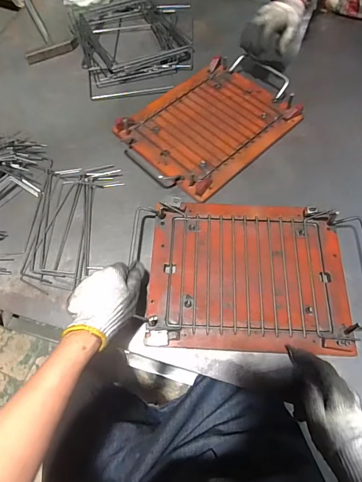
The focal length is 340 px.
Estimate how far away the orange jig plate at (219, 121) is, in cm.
68.3
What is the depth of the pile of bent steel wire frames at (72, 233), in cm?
59.4
